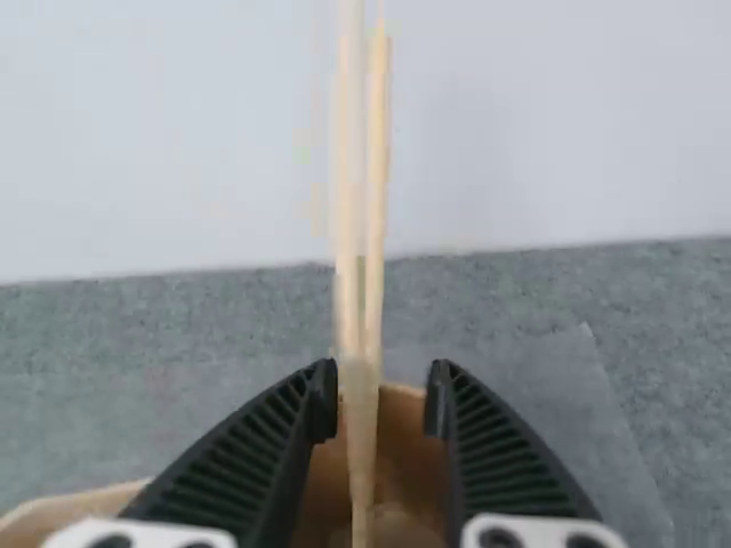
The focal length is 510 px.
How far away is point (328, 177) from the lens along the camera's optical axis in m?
0.379

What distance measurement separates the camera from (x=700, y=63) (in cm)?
34.3

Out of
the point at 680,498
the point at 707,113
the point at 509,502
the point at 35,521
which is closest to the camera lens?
the point at 509,502

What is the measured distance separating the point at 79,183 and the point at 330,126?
0.601ft

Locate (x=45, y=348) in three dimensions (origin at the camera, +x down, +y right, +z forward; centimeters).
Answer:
(5.4, -24.3, 37.8)

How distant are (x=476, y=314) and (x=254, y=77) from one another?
23.0 cm

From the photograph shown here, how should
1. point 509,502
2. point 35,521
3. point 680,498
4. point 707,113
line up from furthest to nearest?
point 707,113, point 680,498, point 35,521, point 509,502

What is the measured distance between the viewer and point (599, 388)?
355 millimetres

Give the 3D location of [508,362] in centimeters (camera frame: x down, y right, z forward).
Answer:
(6.3, 9.4, 36.8)

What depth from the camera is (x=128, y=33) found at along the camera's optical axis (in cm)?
29.8

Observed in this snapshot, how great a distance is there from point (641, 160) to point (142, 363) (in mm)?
399

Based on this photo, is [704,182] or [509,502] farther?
[704,182]

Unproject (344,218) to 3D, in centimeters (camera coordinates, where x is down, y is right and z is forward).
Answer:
(-4.4, -2.6, 40.7)

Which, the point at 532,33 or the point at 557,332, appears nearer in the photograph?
the point at 532,33

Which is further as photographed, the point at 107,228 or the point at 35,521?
the point at 107,228

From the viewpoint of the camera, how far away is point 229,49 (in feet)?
1.013

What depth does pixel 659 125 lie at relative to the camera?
37.4 centimetres

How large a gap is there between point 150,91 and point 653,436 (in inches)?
15.24

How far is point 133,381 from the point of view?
1.178ft

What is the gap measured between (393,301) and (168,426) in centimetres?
18.1

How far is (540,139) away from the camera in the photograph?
1.224 ft

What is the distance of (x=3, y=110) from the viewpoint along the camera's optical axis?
0.323 m

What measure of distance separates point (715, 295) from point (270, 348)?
35.1 cm
